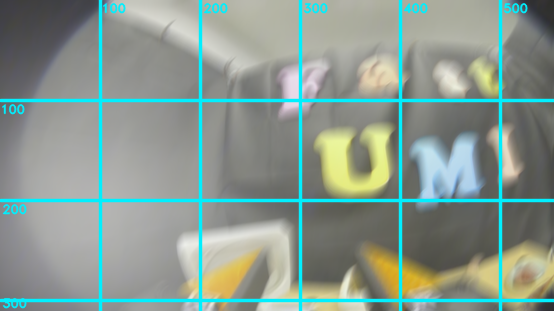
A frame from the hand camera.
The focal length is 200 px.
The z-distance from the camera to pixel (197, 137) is 37.6 inches.
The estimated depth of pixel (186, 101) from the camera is 36.2 inches.
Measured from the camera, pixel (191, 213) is 32.3 inches away.
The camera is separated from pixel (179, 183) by 32.0 inches.
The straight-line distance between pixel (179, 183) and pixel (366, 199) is 33.0 inches.
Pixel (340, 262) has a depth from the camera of 28.0 inches.
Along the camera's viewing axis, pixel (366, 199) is 29.0 inches out.
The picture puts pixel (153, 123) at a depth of 29.3 inches.
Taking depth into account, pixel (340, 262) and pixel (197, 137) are 38.7 inches apart.
